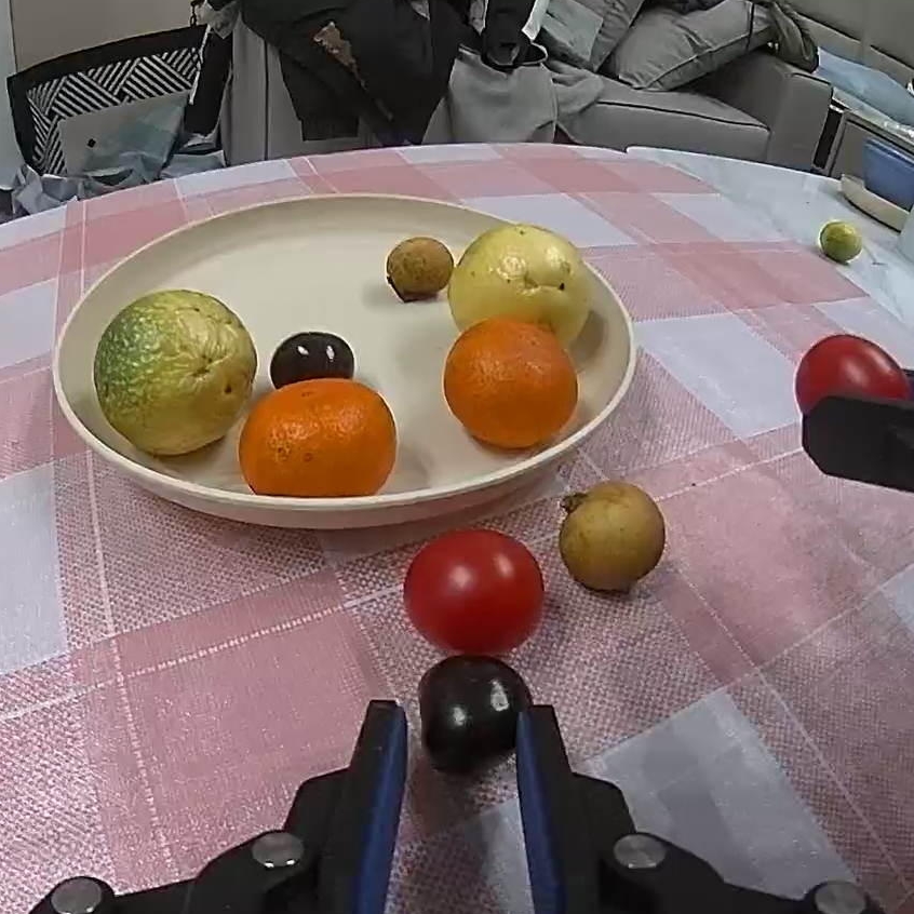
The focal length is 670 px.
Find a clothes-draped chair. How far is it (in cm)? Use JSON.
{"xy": [364, 37], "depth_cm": 72.0}
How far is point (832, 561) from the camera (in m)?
0.187
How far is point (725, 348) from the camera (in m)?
0.262
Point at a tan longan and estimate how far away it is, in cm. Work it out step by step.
Location: (613, 536)
Edges: (612, 481), (612, 594)
Span in the image = 594 − 481 = 113 px
Actual span ≈ 2.8 cm
Distance = focal length × actual span / span in the image = 670 × 2.8 / 113 = 16.6 cm
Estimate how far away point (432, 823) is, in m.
0.129
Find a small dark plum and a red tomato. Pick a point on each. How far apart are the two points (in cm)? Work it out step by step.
Small dark plum: pixel (472, 712), depth ≈ 12.7 cm
Red tomato: pixel (474, 590), depth ≈ 13.8 cm
Gap across the image ≈ 2.3 cm
Depth gap = 13.8 − 12.7 = 1.1 cm
Straight-line distance = √(gap across the image² + depth gap²) = √(2.3² + 1.1²) = 2.5 cm
